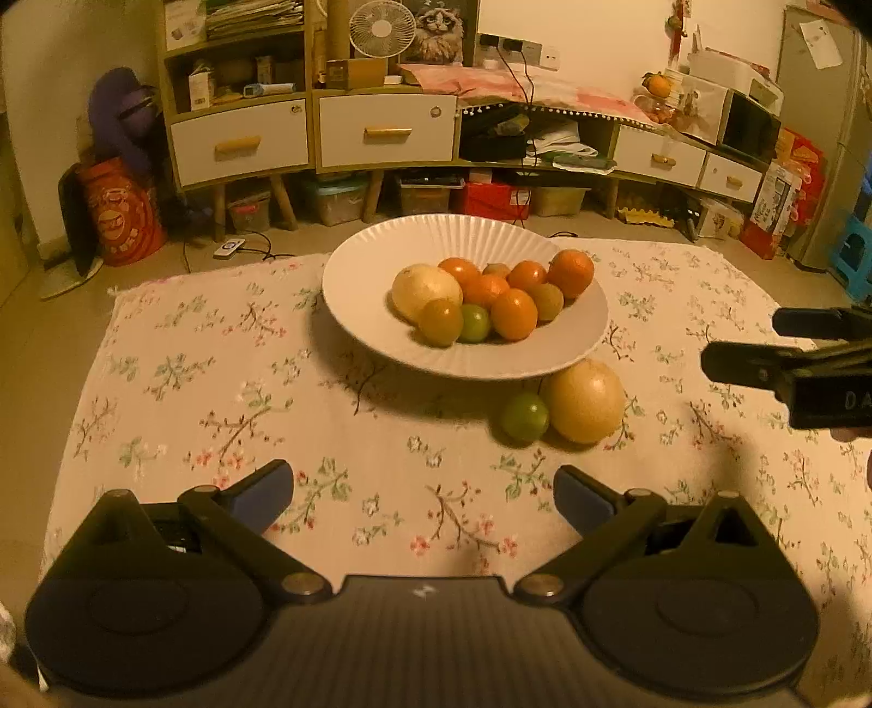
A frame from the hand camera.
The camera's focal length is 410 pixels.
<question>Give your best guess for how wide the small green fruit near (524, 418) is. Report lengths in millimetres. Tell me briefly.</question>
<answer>About 28 millimetres across.</answer>
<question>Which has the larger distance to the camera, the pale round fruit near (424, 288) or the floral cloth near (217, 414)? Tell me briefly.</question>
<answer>The pale round fruit is farther.</answer>
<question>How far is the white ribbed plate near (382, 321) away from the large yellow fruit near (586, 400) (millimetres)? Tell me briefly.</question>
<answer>approx 139 millimetres</answer>
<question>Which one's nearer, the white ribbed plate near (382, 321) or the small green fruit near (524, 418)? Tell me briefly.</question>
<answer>The small green fruit is in front.</answer>
